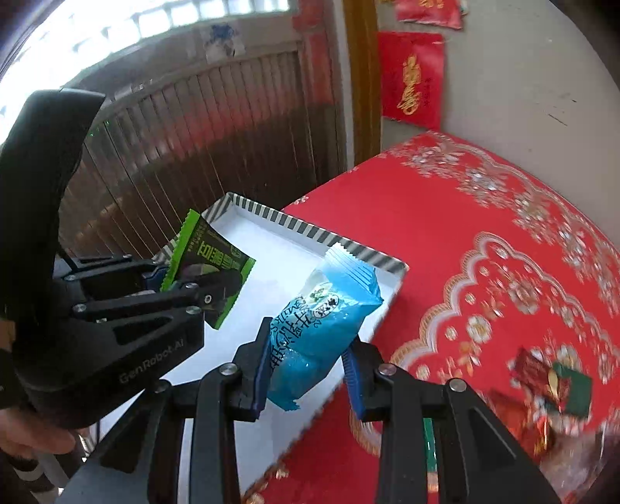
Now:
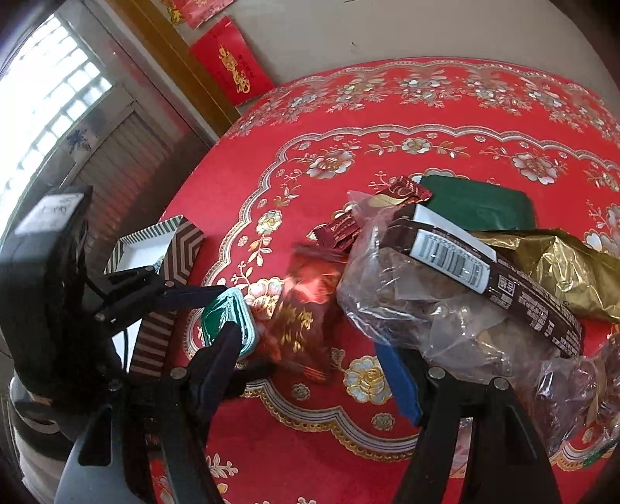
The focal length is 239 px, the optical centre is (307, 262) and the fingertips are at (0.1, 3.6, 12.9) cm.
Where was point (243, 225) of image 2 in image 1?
[450, 312]
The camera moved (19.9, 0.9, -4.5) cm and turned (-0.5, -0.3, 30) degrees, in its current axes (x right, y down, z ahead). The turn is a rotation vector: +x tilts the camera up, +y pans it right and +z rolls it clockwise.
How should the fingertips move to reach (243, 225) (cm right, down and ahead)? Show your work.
Match in image 1: (450, 312)
Lens distortion: too large to triangulate
Estimated depth ≈ 22.9 cm
Right of the camera ≈ -6.4 cm
Down from the camera ≈ -3.6 cm
Offset = (right, down, depth) − fingertips = (-6.4, -3.6, 22.9) − (0.1, 3.6, 12.9) = (-6.5, -7.2, 10.0) cm
Between the fingers? no
